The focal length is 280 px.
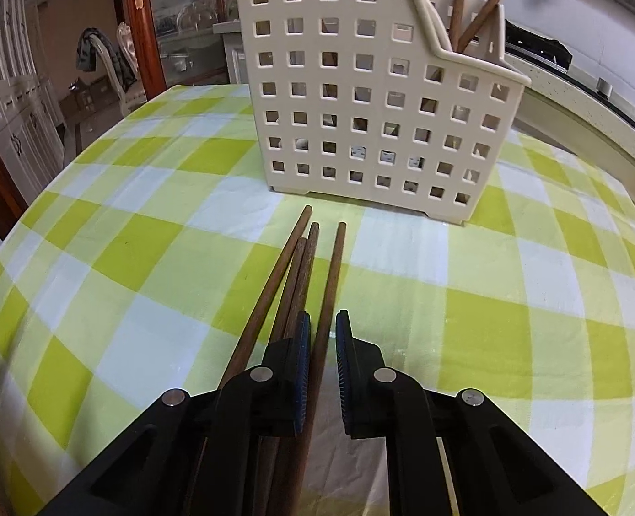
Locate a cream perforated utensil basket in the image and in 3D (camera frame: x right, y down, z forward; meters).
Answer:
[366, 101], at (0.025, -0.079, 0.126)

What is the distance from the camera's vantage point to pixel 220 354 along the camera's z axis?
0.124 meters

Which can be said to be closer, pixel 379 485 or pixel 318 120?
pixel 379 485

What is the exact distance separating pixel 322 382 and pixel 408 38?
0.523ft

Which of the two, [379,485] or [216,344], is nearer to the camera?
[379,485]

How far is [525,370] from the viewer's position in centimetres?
11.0

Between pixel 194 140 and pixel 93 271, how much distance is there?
16.9cm

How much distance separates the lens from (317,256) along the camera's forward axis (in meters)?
0.158

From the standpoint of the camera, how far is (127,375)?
0.113 metres

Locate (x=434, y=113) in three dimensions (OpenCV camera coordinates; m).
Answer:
(0.058, -0.072, 0.119)

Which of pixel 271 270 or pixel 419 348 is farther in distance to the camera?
pixel 271 270

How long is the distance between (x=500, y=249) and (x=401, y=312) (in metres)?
0.089

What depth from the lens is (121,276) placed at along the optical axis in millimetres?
152

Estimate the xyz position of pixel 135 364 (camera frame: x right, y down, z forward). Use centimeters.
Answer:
(-9.5, 5.6, 11.8)

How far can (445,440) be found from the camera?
0.063m

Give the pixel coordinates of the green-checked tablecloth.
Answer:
(147, 243)

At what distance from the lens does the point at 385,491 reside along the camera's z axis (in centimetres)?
8.4

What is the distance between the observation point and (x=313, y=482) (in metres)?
0.088

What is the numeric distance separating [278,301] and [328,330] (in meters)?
0.029
